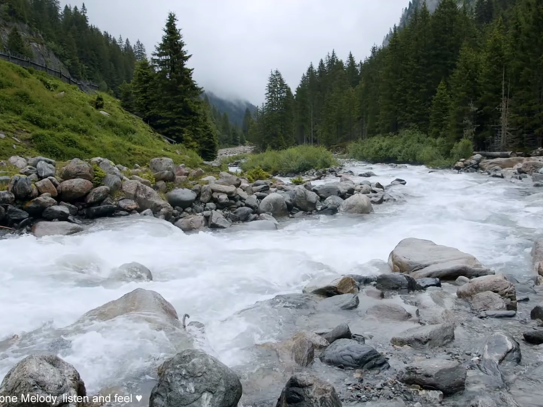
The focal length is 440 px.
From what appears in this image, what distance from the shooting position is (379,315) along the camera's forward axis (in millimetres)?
7388

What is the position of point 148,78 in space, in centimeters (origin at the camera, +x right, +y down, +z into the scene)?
(-991, -1005, 3483)

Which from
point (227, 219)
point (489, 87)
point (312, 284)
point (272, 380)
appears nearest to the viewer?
point (272, 380)

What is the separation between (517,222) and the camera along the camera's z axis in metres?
14.8

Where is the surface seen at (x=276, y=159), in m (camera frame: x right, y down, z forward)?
(0.34, -3.34, 33.29)

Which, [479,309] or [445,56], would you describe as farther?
[445,56]

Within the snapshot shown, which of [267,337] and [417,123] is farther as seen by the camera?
[417,123]

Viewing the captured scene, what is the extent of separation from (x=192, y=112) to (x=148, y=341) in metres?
28.0

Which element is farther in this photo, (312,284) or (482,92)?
(482,92)

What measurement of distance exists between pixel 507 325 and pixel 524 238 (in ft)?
22.7

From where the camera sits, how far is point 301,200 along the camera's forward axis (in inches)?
693

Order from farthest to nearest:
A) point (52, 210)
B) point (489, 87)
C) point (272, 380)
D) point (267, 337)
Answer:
point (489, 87), point (52, 210), point (267, 337), point (272, 380)

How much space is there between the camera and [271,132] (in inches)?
2786

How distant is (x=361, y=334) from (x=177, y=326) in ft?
9.27

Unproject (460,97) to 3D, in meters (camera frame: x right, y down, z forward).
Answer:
(16.91, -9.55, 40.01)

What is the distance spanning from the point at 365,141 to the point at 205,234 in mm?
39942

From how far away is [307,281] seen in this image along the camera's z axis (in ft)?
31.8

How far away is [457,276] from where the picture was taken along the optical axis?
30.8 feet

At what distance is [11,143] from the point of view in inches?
680

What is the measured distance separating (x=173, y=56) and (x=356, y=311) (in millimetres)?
28532

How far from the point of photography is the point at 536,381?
5.15 m

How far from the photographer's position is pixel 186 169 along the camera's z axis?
19.5 m

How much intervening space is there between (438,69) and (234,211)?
4579 centimetres
